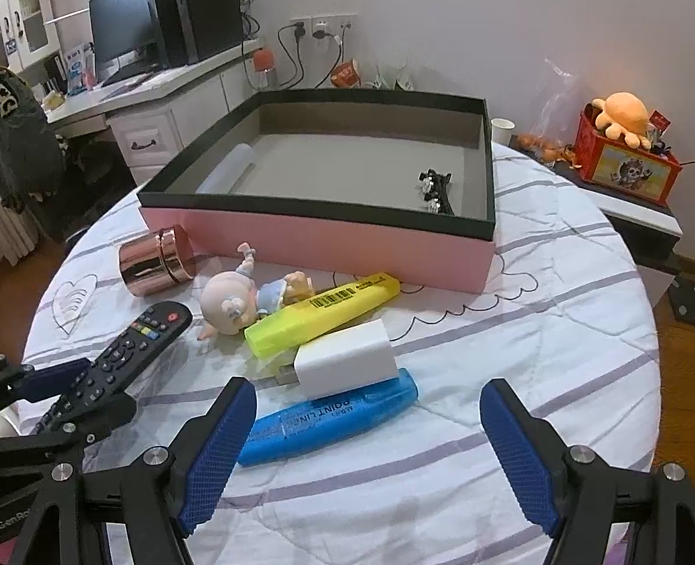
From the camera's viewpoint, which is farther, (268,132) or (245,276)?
(268,132)

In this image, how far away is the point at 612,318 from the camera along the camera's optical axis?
0.656ft

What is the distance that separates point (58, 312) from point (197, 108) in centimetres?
87.7

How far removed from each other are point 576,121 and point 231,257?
3.785 ft

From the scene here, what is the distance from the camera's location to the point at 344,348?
6.86 inches

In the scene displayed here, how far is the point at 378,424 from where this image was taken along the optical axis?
6.87 inches

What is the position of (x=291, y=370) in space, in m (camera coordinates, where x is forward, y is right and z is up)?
(0.202, -0.033, -0.051)

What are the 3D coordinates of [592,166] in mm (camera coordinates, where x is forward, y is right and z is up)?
(817, 698, 343)

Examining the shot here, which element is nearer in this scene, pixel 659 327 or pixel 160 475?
pixel 160 475

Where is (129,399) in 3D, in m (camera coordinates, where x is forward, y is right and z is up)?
(0.160, -0.119, -0.062)

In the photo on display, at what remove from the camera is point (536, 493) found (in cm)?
6.5

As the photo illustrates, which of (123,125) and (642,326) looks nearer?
(642,326)

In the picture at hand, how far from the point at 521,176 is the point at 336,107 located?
22.3 centimetres

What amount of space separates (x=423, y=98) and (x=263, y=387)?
1.100 ft

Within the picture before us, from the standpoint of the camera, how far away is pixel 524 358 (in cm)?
19.1

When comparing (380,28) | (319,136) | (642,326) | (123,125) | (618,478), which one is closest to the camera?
(618,478)

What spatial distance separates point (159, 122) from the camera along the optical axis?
2.739 ft

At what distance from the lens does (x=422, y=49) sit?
957 mm

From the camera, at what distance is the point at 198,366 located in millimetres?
211

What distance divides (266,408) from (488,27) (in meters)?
1.159

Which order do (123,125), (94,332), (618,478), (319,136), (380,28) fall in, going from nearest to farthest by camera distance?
(618,478) → (94,332) → (319,136) → (123,125) → (380,28)

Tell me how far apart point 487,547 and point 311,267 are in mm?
209

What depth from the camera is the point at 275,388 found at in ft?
0.648
